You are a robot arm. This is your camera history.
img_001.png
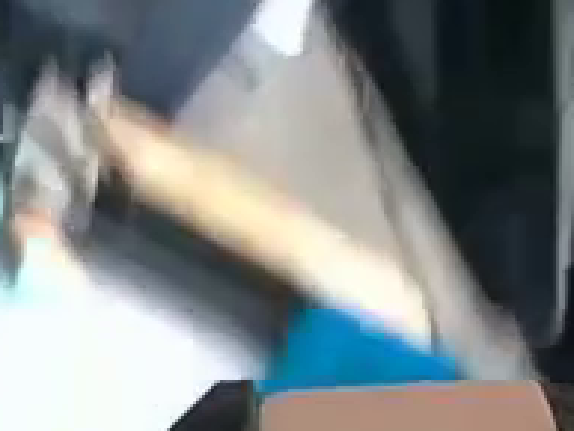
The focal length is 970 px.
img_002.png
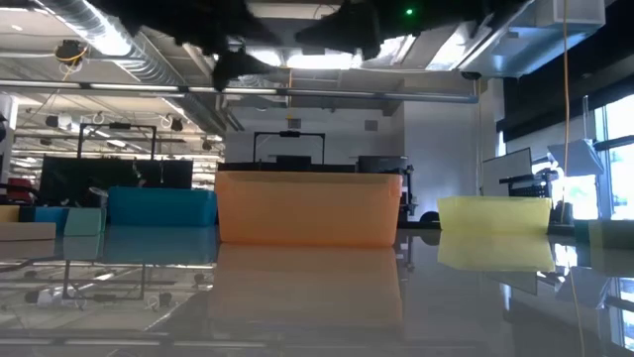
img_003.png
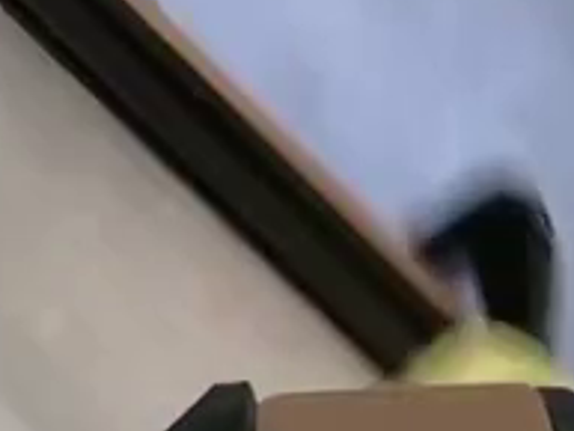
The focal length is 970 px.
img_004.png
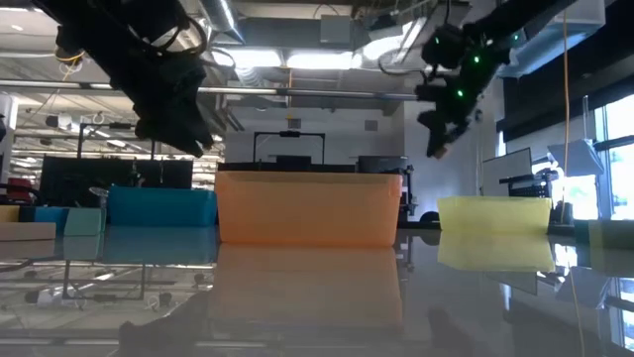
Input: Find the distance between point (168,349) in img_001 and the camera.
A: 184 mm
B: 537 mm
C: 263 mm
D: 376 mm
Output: B
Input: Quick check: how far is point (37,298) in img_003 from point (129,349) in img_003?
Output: 27 mm
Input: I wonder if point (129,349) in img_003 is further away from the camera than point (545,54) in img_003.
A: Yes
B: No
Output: B
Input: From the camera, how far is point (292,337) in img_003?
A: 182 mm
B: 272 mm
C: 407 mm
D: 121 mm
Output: B
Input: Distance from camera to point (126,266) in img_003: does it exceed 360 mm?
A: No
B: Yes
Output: A
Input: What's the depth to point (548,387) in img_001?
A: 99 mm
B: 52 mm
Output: A
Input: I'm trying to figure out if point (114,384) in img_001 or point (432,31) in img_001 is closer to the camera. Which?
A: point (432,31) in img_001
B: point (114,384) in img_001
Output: A
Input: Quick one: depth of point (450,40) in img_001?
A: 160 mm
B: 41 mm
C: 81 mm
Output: A
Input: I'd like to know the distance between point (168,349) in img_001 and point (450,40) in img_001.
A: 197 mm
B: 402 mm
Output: B
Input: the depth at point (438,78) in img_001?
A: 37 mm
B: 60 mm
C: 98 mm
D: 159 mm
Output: D
